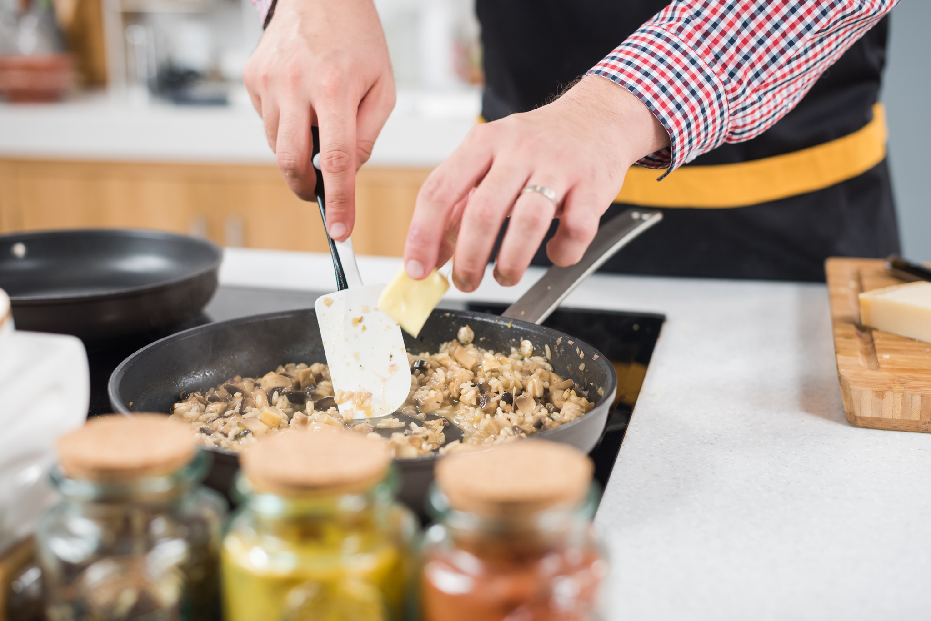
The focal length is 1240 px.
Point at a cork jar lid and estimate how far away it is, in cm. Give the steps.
Pixel: (515, 479)
Edges: (437, 482), (591, 473)
Size in pixels = √((591 - 437)² + (482 - 473)²) = 154 px
Real size ≈ 6.5 cm
Distance = focal length · real size / size in pixels = 1240 · 6.5 / 154 = 52.3 cm
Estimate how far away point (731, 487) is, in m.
0.717
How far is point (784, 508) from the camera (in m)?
0.695
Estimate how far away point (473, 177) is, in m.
0.731
